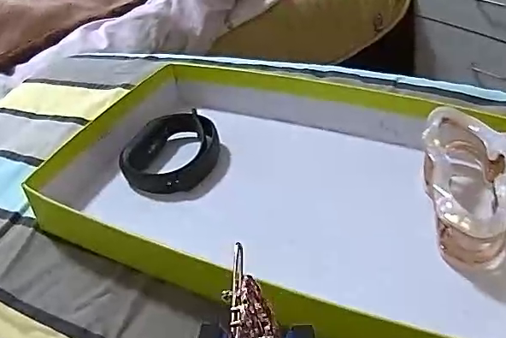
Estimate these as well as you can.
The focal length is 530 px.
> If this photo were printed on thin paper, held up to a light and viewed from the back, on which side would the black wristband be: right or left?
right
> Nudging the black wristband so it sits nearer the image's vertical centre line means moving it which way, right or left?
right
